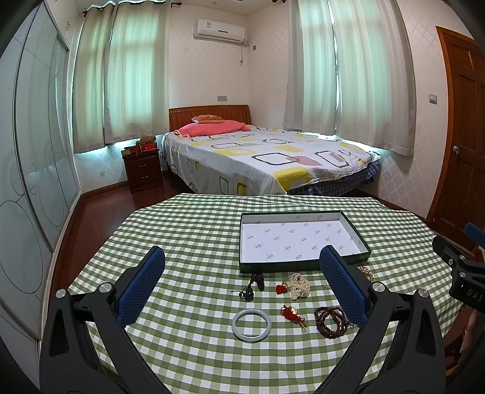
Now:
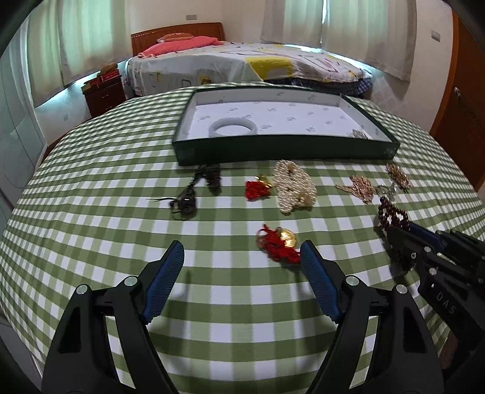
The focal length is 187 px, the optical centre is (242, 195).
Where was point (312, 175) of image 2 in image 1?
[309, 280]
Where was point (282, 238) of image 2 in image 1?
[291, 310]
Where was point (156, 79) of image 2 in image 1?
[194, 166]
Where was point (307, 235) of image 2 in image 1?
[302, 309]
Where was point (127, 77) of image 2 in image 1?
[163, 151]
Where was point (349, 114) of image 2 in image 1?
[344, 226]
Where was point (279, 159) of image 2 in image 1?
[293, 272]
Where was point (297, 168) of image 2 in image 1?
[302, 277]
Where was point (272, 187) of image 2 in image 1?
[288, 287]
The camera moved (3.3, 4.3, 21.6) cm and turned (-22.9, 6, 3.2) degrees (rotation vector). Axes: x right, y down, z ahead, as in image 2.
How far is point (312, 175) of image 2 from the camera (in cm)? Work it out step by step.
Match in image 1: (309, 280)
Lens distortion: too large to triangulate
Estimated depth ≈ 20.5 cm
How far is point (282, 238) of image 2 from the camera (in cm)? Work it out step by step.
Match in image 1: (291, 310)
Lens distortion: too large to triangulate
Estimated depth ≈ 14.6 cm
